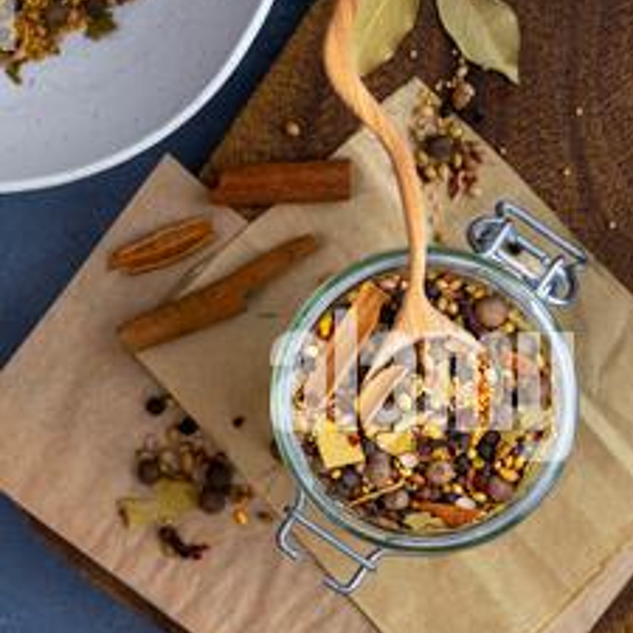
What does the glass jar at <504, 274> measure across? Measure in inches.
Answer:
3.8 in
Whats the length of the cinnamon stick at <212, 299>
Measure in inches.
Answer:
2.8 in
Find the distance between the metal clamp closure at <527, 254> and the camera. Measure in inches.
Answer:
31.2 in
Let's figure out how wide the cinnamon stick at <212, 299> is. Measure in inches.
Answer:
0.5 in
